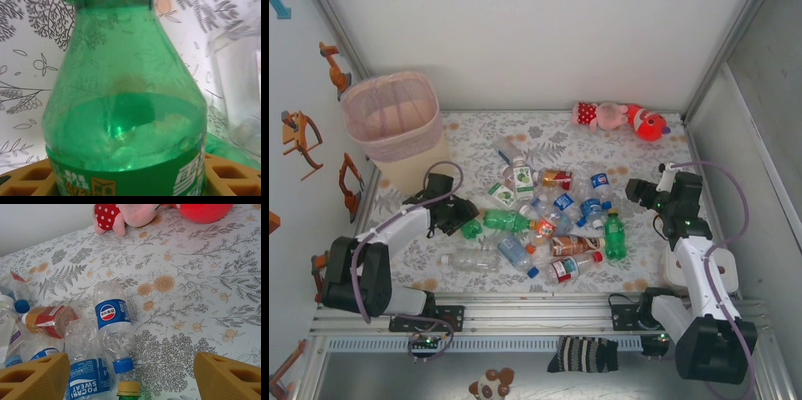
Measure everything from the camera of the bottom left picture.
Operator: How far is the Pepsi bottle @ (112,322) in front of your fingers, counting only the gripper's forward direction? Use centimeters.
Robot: 14.2 cm.
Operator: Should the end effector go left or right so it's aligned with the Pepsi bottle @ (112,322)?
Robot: Left!
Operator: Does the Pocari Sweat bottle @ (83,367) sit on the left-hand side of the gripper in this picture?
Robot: yes
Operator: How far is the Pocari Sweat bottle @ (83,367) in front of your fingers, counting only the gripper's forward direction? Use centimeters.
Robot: Estimated 9.2 cm.
